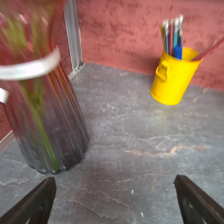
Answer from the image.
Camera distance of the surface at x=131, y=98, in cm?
35.6
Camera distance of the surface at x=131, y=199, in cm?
19.0
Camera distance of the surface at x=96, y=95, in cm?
35.3
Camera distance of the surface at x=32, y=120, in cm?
13.8
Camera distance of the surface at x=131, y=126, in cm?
28.6
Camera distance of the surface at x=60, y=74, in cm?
14.0
